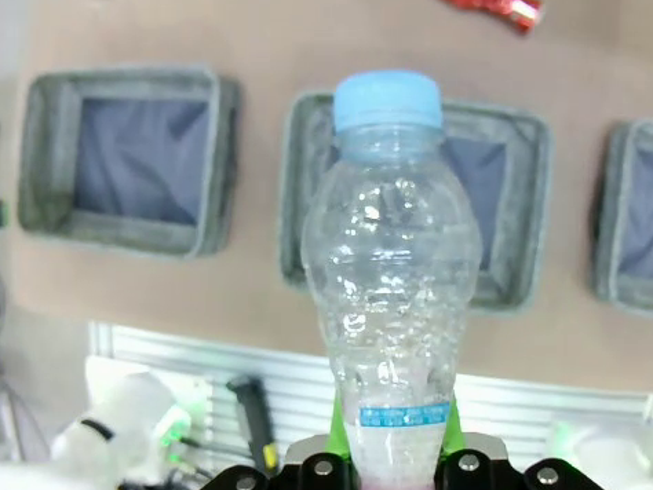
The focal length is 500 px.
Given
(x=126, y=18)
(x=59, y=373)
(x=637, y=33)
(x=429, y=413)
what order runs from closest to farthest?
1. (x=429, y=413)
2. (x=637, y=33)
3. (x=126, y=18)
4. (x=59, y=373)

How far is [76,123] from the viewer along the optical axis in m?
0.646

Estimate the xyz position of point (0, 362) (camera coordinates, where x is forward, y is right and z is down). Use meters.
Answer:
(1.806, -1.397, 0.472)

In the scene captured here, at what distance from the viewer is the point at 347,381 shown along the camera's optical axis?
11.4cm

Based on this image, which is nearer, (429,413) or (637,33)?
(429,413)

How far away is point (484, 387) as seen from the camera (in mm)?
750

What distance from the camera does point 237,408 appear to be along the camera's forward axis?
2.589 feet

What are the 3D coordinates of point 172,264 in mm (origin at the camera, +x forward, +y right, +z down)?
(656, -205, 25)

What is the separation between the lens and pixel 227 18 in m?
0.604

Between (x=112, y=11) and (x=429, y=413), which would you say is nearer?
(x=429, y=413)

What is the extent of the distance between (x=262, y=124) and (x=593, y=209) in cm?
42.1

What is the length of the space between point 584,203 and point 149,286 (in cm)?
57.7

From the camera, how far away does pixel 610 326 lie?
1.887ft

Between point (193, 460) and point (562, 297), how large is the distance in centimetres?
66.0

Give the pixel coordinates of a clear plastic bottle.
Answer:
(386, 296)

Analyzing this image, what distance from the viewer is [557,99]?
0.554 m

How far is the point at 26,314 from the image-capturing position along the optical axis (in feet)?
5.736

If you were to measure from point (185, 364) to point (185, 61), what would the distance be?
0.491 m
